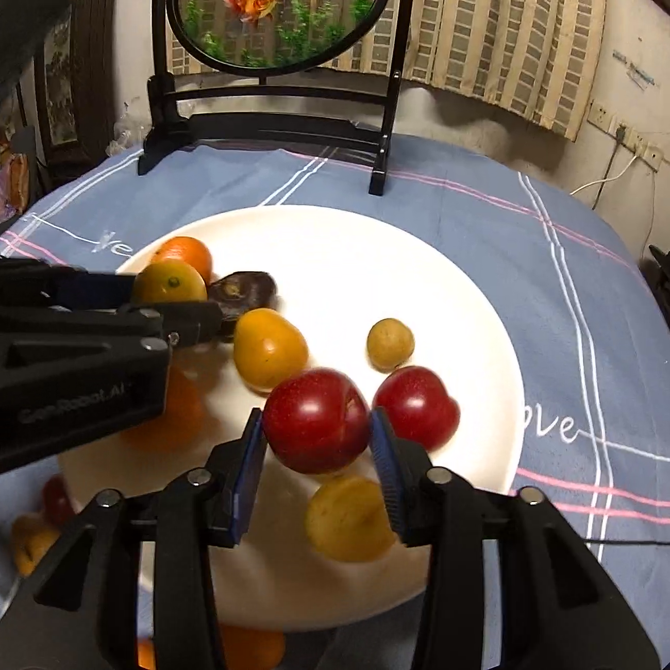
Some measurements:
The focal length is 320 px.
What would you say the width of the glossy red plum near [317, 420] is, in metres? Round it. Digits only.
0.04

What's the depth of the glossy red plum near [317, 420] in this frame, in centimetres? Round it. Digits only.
10

